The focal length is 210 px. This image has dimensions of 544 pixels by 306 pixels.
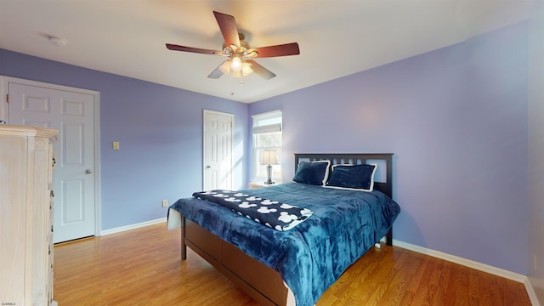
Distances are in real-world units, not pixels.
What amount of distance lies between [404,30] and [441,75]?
77 cm

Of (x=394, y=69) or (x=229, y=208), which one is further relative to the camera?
(x=394, y=69)

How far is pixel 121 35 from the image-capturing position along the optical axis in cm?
211

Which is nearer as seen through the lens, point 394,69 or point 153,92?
point 394,69

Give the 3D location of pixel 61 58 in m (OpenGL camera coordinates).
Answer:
(-2.61, 1.18, -2.61)

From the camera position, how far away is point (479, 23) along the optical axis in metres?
1.92

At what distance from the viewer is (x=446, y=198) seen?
2.30m

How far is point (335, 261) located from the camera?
1531 mm

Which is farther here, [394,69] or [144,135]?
[144,135]

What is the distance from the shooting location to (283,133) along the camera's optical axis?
13.4 ft

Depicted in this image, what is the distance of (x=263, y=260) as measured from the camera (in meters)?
1.36

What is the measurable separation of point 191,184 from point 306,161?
216 cm

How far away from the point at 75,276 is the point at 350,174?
313 cm

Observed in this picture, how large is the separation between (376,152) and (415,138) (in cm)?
48

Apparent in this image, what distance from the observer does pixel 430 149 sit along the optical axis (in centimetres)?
241

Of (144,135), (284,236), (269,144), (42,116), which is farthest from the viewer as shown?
(269,144)

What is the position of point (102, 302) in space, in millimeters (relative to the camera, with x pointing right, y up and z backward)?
(-1327, -1167, -1645)

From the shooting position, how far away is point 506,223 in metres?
1.98

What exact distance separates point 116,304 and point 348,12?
2994mm

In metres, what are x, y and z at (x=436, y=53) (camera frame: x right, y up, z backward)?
(1.86, 1.13, -2.37)

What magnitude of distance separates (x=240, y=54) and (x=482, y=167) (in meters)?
2.62

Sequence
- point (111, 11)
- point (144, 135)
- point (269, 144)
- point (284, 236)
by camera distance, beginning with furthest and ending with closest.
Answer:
point (269, 144) → point (144, 135) → point (111, 11) → point (284, 236)

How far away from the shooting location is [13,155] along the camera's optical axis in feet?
2.78
